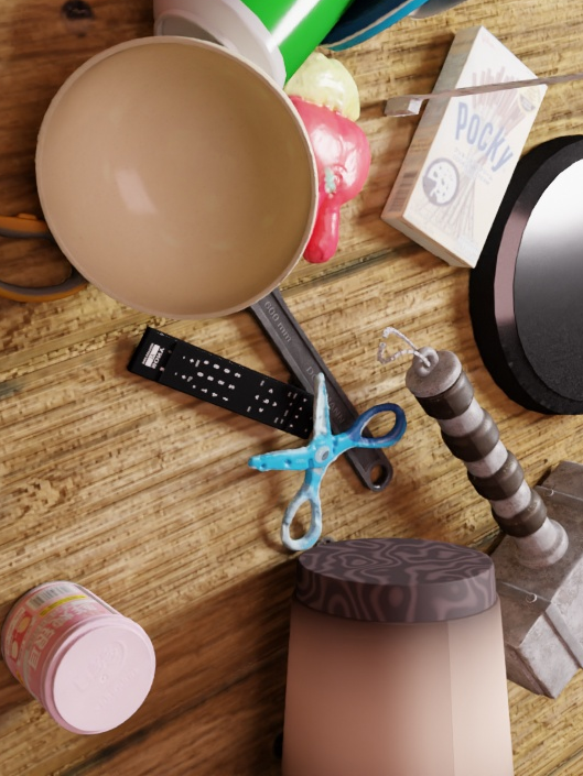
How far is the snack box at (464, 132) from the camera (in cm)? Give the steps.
Edge pixels: (507, 48), (424, 248)
Physical size across the view ≈ 15.6 cm
Apparent size = √((507 - 424)² + (248 - 48)²) = 217 px
Focal length ≈ 1010 px
Distance from the camera = focal length × physical size / apparent size = 1010 × 15.6 / 217 = 72.6 cm
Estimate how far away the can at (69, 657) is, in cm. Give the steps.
Edge pixels: (21, 596), (136, 711)
Physical size across the view ≈ 9.4 cm
Apparent size = √((136 - 21)² + (711 - 596)²) = 163 px
Distance from the camera = focal length × physical size / apparent size = 1010 × 9.4 / 163 = 58.2 cm
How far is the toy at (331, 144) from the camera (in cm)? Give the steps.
Edge pixels: (312, 53), (335, 253)
Physical size across the view ≈ 12.8 cm
Apparent size = √((335 - 312)² + (253 - 53)²) = 201 px
Distance from the camera = focal length × physical size / apparent size = 1010 × 12.8 / 201 = 64.3 cm
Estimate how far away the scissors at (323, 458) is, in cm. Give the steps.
Edge pixels: (395, 404), (282, 544)
Physical size across the view ≈ 12.3 cm
Apparent size = √((395 - 282)² + (544 - 404)²) = 180 px
Distance from the camera = focal length × physical size / apparent size = 1010 × 12.3 / 180 = 69.0 cm
